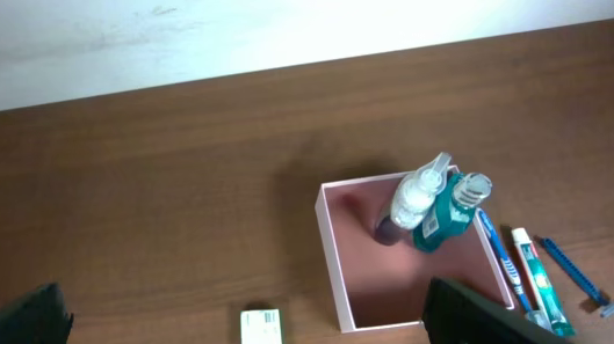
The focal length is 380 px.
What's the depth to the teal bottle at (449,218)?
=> The camera is 17.8 inches from the teal bottle at (449,218).
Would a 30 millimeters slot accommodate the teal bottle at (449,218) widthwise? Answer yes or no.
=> no
